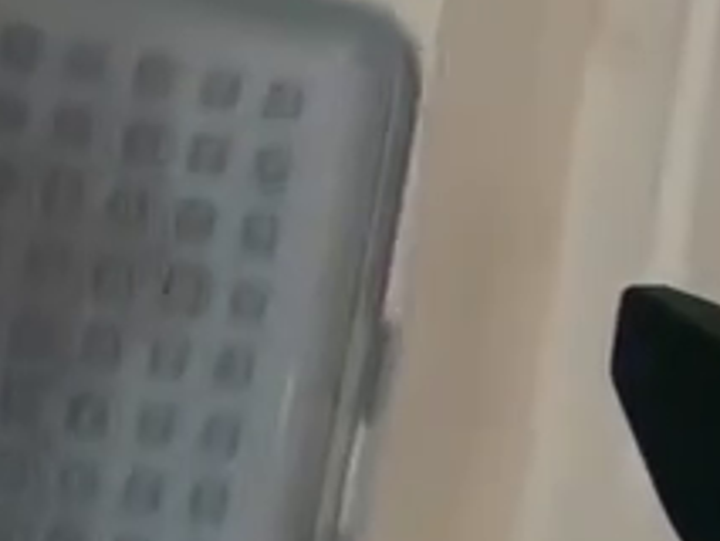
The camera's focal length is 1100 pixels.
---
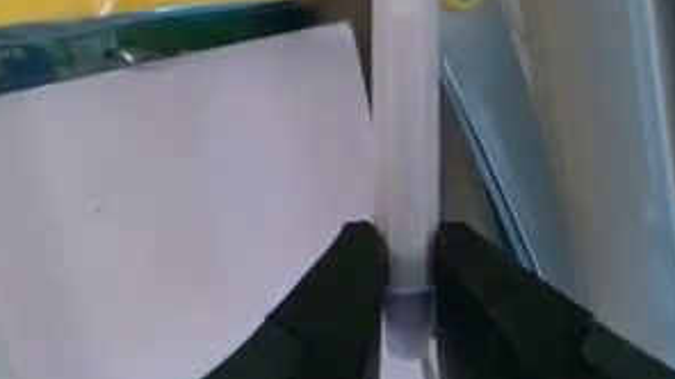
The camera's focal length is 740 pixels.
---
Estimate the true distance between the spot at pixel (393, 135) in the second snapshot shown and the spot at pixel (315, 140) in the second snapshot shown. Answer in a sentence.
From the spot at pixel (393, 135) in the second snapshot shown to the spot at pixel (315, 140) in the second snapshot shown it is 2.4 cm.
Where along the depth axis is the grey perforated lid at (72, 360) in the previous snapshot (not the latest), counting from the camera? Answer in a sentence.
The camera is separated from the grey perforated lid at (72, 360) in the previous snapshot (not the latest) by 26.2 cm.
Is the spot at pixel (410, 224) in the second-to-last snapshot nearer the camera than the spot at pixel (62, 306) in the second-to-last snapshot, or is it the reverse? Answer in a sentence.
Weighing the spot at pixel (410, 224) in the second-to-last snapshot against the spot at pixel (62, 306) in the second-to-last snapshot for camera distance, the nearer is the spot at pixel (62, 306) in the second-to-last snapshot.
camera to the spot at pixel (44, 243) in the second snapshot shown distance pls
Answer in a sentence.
Looking through the camera, the spot at pixel (44, 243) in the second snapshot shown is about 13.0 cm away.
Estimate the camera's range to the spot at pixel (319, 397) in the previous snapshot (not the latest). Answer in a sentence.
The depth of the spot at pixel (319, 397) in the previous snapshot (not the latest) is 28.8 cm.
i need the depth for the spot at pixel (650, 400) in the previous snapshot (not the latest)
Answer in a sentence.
The camera is separated from the spot at pixel (650, 400) in the previous snapshot (not the latest) by 11.1 cm.
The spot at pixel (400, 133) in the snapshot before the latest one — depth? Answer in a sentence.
The spot at pixel (400, 133) in the snapshot before the latest one appears at a camera distance of 29.4 cm.
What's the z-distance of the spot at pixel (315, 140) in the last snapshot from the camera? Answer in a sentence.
The spot at pixel (315, 140) in the last snapshot sits 12.1 cm from the camera.
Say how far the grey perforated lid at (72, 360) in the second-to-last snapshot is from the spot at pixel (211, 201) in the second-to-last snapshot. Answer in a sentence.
Measured in 3D, the distance from the grey perforated lid at (72, 360) in the second-to-last snapshot to the spot at pixel (211, 201) in the second-to-last snapshot is 5.3 cm.
